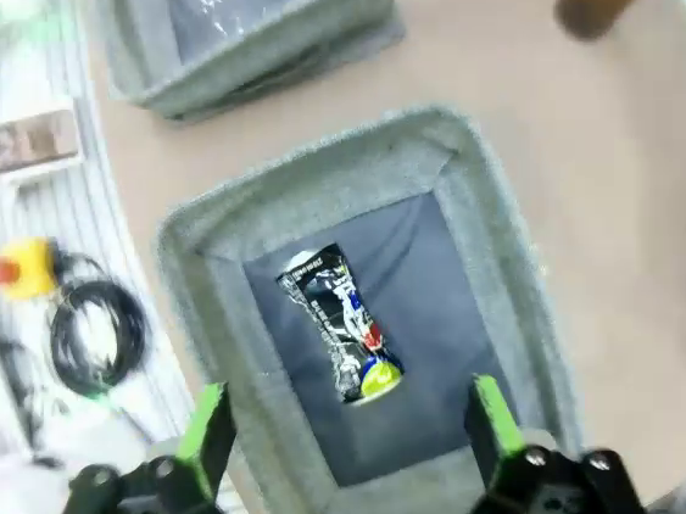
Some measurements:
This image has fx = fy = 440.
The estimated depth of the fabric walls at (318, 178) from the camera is 32.5 centimetres.
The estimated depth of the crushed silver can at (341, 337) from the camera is 29.4 centimetres.
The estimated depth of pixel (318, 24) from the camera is 26.9 centimetres.
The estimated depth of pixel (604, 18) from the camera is 27.7 centimetres.
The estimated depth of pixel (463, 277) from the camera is 32.5 centimetres.
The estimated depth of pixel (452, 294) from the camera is 32.6 centimetres.
